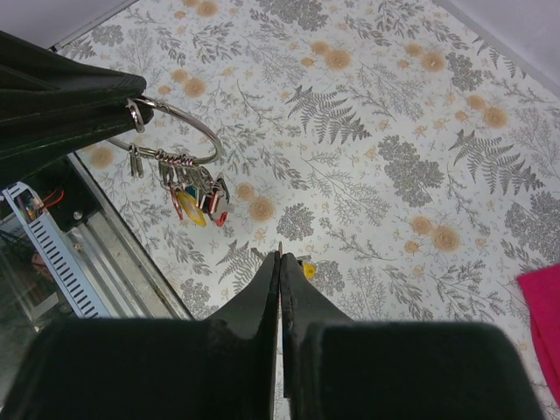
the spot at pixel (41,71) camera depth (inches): 6.0
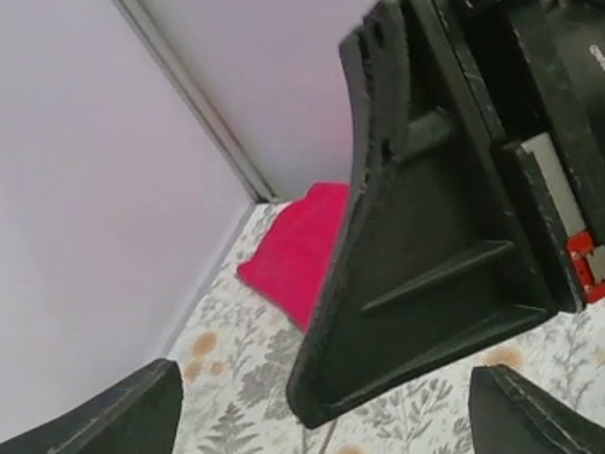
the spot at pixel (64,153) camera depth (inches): 32.5
